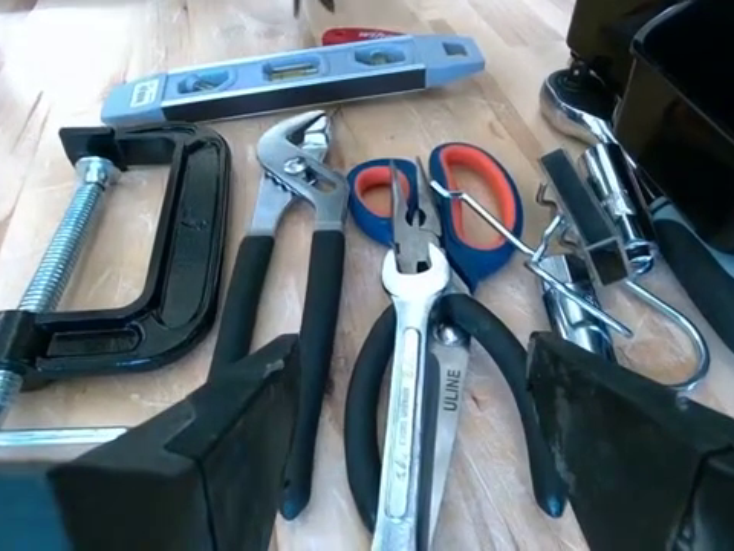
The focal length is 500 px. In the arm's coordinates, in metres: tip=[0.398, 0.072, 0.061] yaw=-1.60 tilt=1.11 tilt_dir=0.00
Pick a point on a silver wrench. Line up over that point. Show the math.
Silver wrench: pixel (407, 406)
Spot straight below the gripper: (413, 456)
Error right in the image ≈ -0.001 m
Error up in the image ≈ 0.015 m
Image right, in the arm's axes = (cos(yaw), sin(yaw)) = (cos(-1.60), sin(-1.60)) = (-0.029, -1.000)
Image up, in the arm's axes = (-sin(yaw), cos(yaw)) = (1.000, -0.029)
Move = error right · image right + error up · image up = -0.001 · (-0.029, -1.000) + 0.015 · (1.000, -0.029) = (0.015, 0.001) m
Target = tip + move = (0.398, 0.072) + (0.015, 0.001) = (0.413, 0.073) m
Distance to move = √(0.015² + 0.001²) = 0.015 m
Lined up already (within 0.02 m)? 0.015 < 0.02, so yes
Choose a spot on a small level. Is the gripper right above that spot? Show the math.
Small level: pixel (294, 75)
Spot straight below the gripper: (413, 456)
Error right in the image ≈ -0.057 m
Error up in the image ≈ 0.221 m
Image right, in the arm's axes = (cos(yaw), sin(yaw)) = (cos(-1.60), sin(-1.60)) = (-0.029, -1.000)
Image up, in the arm's axes = (-sin(yaw), cos(yaw)) = (1.000, -0.029)
Move = error right · image right + error up · image up = -0.057 · (-0.029, -1.000) + 0.221 · (1.000, -0.029) = (0.223, 0.051) m
Target = tip + move = (0.398, 0.072) + (0.223, 0.051) = (0.621, 0.123) m
Distance to move = √(0.223² + 0.051²) = 0.229 m
Lined up (within 0.02 m)? 0.229 ≥ 0.02, so no
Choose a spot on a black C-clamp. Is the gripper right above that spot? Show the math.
Black C-clamp: pixel (193, 253)
Spot straight below the gripper: (413, 456)
Error right in the image ≈ -0.090 m
Error up in the image ≈ 0.089 m
Image right, in the arm's axes = (cos(yaw), sin(yaw)) = (cos(-1.60), sin(-1.60)) = (-0.029, -1.000)
Image up, in the arm's axes = (-sin(yaw), cos(yaw)) = (1.000, -0.029)
Move = error right · image right + error up · image up = -0.090 · (-0.029, -1.000) + 0.089 · (1.000, -0.029) = (0.092, 0.087) m
Target = tip + move = (0.398, 0.072) + (0.092, 0.087) = (0.490, 0.159) m
Distance to move = √(0.092² + 0.087²) = 0.127 m
Lined up (within 0.02 m)? 0.127 ≥ 0.02, so no
